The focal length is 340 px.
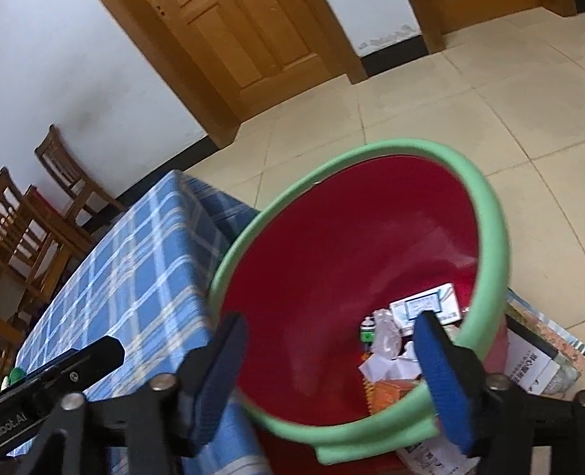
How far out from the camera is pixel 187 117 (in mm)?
1869

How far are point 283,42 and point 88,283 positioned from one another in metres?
1.71

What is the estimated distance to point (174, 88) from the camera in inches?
66.60

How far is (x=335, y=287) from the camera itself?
1.297 feet

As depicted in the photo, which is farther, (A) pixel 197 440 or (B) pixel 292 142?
(B) pixel 292 142

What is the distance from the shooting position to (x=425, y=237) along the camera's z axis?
1.120ft

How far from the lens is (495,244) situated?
0.497ft

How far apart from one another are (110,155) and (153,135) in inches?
16.69

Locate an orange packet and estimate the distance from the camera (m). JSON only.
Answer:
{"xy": [390, 393], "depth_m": 0.311}

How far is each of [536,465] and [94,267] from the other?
804 millimetres

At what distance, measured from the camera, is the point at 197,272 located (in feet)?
0.95

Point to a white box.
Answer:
[429, 306]

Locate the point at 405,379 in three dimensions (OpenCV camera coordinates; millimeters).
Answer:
(121, 157, 328)

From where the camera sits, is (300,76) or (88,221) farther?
(88,221)

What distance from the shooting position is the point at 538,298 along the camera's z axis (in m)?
0.56

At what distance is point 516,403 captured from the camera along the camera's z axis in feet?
0.20

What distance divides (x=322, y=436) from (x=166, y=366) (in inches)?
4.89

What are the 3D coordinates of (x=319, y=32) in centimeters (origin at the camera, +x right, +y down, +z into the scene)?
(12.3, -112.5, 158.4)

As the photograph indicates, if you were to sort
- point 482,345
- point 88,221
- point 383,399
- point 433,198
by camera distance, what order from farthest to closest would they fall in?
point 88,221 → point 383,399 → point 433,198 → point 482,345
